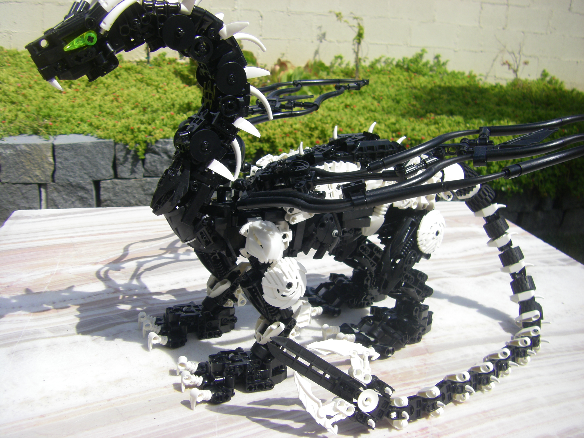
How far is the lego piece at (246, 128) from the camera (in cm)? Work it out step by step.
Edge pixels: (233, 122), (260, 135)
Physical size: about 2.4 cm
Size in the image = sqrt((260 - 233)^2 + (135 - 122)^2) = 30 px
Focal length: about 640 px
Distance from the camera = focal length * physical size / size in the image = 640 * 2.4 / 30 = 51.2 cm
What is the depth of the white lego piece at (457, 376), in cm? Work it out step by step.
Edge pixels: (443, 379), (469, 373)
Physical size: about 2.0 cm
Size in the image = sqrt((469 - 443)^2 + (379 - 373)^2) = 27 px
Distance from the camera = focal length * physical size / size in the image = 640 * 2.0 / 27 = 47.4 cm
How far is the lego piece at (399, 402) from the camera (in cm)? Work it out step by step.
Edge pixels: (390, 402), (408, 401)
Physical size: about 1.3 cm
Size in the image = sqrt((408 - 390)^2 + (402 - 401)^2) = 18 px
Distance from the camera = focal length * physical size / size in the image = 640 * 1.3 / 18 = 46.2 cm
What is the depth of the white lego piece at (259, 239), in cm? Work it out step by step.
Edge pixels: (240, 250), (283, 249)
Physical size: about 3.2 cm
Size in the image = sqrt((283 - 240)^2 + (250 - 249)^2) = 43 px
Distance from the camera = focal length * physical size / size in the image = 640 * 3.2 / 43 = 47.6 cm
